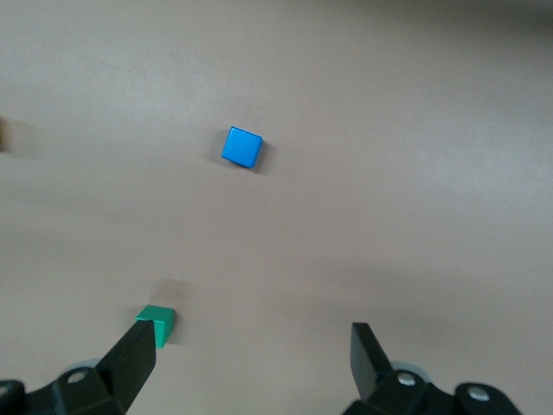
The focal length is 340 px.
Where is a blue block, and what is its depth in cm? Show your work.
Position in the image: (243, 146)
Opposite edges: (226, 141), (257, 153)
Apparent span = sqrt((257 - 226)**2 + (153 - 141)**2) = 33 px
Real span ~ 5.1 cm
Depth = focal length * real span / apparent span = 340 * 5.1 / 33 = 52.5 cm
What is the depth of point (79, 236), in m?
0.573
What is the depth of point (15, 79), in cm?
53.8
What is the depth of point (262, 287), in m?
0.590
